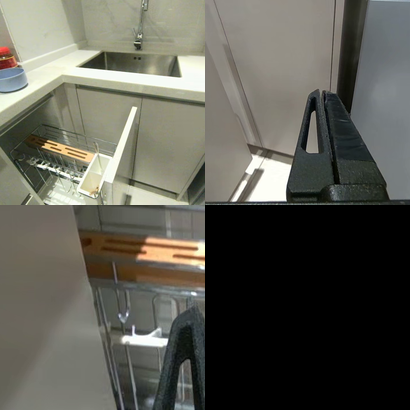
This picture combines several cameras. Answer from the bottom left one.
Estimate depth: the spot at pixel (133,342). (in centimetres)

56.6 centimetres

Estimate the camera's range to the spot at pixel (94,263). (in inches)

22.3 inches

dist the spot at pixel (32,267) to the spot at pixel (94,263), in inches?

10.7 inches

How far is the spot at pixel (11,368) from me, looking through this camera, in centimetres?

28.7 centimetres

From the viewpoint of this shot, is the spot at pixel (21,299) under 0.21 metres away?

no

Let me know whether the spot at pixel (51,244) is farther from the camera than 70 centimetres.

no

